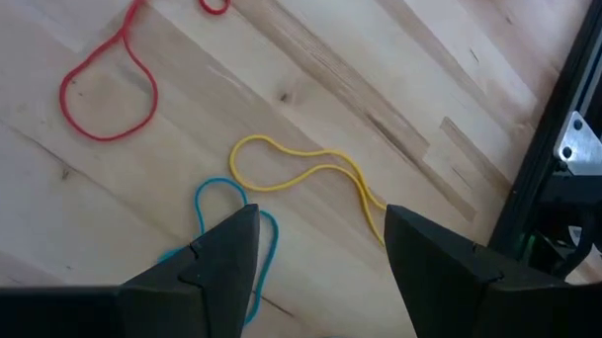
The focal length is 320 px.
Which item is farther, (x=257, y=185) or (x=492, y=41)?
(x=492, y=41)

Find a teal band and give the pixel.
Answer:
(220,212)

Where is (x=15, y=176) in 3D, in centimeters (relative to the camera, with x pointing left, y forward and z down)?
(12.9, 14.2, 0.3)

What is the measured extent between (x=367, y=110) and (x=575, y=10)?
290 millimetres

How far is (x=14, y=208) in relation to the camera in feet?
0.466

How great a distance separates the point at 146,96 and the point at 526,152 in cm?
31.1

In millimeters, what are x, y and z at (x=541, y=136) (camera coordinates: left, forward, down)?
(-216, 289, -29)

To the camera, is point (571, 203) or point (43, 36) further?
point (571, 203)

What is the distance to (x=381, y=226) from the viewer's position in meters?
0.222

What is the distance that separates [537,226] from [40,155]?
331 mm

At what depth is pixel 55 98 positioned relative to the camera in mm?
149

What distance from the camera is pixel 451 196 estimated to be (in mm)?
251

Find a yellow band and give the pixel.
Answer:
(300,173)

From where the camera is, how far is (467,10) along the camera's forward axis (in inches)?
10.44

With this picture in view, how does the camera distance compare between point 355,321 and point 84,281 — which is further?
point 355,321

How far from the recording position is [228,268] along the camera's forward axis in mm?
72

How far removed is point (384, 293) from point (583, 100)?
0.874ft

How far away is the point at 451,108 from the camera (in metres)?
0.254

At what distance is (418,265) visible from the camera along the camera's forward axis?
0.276 feet
